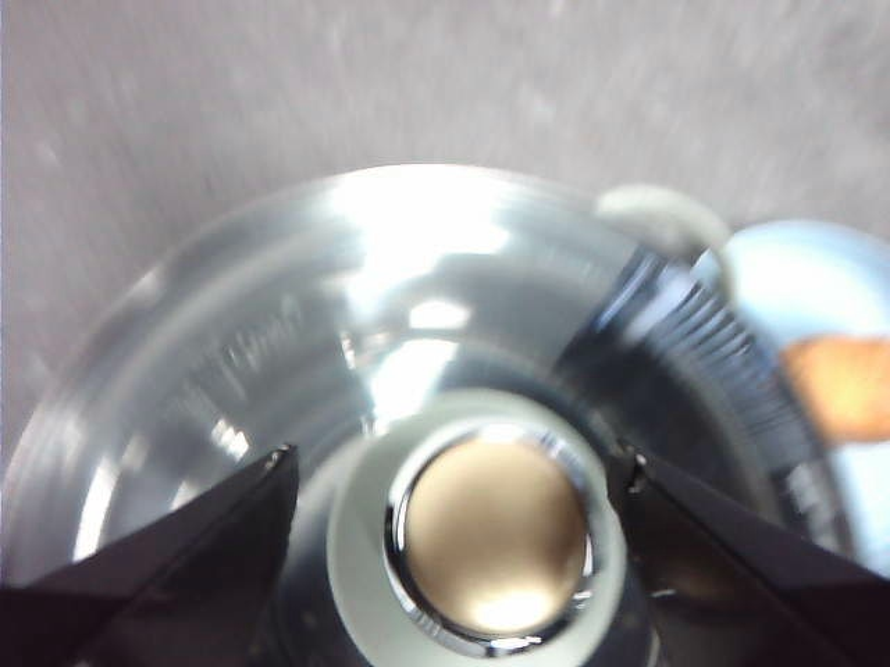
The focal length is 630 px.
Q1. On which side, left or right, of the fingers is the orange-brown potato?
A1. Right.

Q2. What forward distance along the approach axis separates the fingertips from the orange-brown potato, in m?
A2. ~0.164 m.

